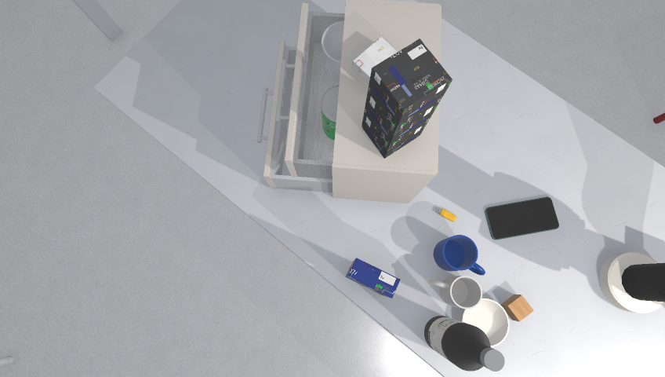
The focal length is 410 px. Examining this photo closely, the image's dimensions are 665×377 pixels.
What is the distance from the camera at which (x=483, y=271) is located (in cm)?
84.7

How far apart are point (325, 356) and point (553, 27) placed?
5.586ft

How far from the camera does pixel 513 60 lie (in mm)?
1770

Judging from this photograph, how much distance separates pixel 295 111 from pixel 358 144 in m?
0.130

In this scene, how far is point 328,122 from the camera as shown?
75.3 cm

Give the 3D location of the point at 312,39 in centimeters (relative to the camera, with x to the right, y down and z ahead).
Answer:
(-4.1, -30.7, 83.8)

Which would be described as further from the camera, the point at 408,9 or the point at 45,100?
the point at 45,100

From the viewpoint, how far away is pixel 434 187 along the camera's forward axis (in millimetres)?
957

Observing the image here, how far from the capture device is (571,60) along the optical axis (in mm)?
1769

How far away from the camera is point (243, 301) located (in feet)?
5.096

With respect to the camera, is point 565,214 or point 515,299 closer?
point 515,299

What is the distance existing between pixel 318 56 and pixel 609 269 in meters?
0.784

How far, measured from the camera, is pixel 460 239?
88.9 centimetres

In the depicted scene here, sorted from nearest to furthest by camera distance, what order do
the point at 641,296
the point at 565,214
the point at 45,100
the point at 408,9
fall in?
1. the point at 408,9
2. the point at 641,296
3. the point at 565,214
4. the point at 45,100

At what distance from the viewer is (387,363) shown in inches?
59.12

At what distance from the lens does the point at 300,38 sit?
758 millimetres

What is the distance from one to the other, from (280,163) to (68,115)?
1.312 metres

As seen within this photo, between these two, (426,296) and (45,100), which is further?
(45,100)

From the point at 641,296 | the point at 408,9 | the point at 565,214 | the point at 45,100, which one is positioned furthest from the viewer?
the point at 45,100

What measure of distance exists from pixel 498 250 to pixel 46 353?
1.635m

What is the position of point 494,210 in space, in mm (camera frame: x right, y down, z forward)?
(374, 50, 936)

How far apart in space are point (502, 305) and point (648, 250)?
36.6 centimetres

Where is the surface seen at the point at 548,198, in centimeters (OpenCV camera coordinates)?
(50.2, 2.3, 94.2)
